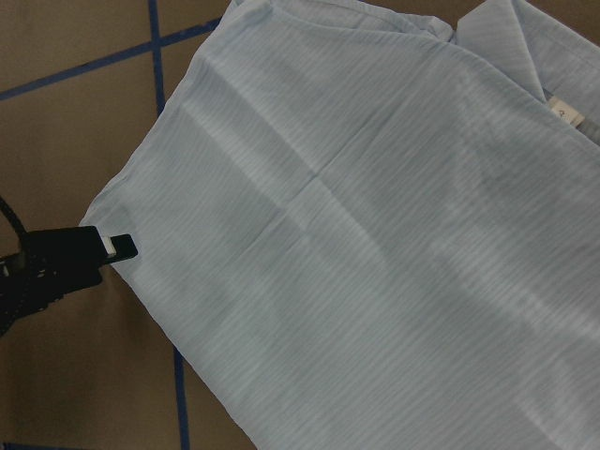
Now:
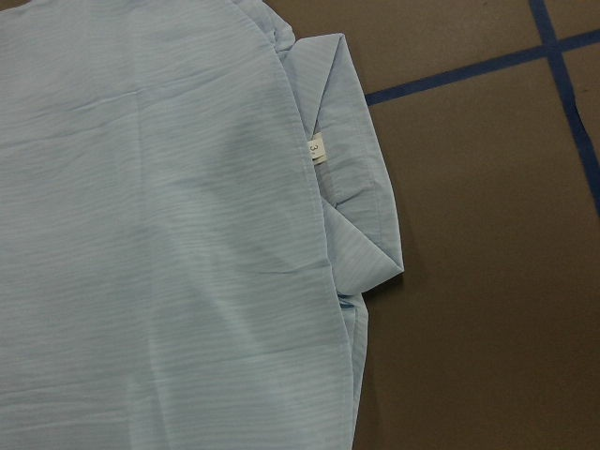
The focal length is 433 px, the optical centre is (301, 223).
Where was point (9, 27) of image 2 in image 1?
out of view
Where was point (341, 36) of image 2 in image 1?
out of view
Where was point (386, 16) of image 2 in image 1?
out of view
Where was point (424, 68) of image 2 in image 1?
out of view
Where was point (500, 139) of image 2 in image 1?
out of view
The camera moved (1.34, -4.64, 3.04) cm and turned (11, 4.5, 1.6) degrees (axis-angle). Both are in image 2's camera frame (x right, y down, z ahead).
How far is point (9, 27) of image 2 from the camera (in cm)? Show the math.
In image 1: out of view, so can't triangulate
Depth: about 48.3 cm
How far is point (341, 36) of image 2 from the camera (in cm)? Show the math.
In image 1: out of view, so can't triangulate
Depth: about 35.7 cm
